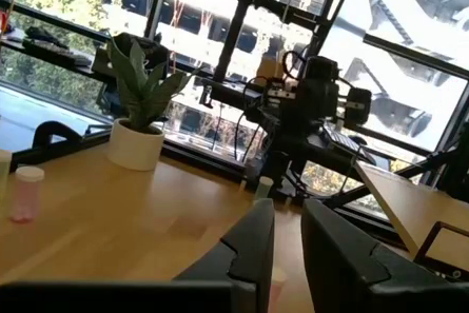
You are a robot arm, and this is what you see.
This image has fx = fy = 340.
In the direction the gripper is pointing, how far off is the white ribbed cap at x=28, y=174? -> 10.1 in
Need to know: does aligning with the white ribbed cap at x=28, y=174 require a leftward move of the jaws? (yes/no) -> yes
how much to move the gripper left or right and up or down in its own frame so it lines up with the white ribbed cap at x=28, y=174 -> 10.7 in left, then 3.7 in down
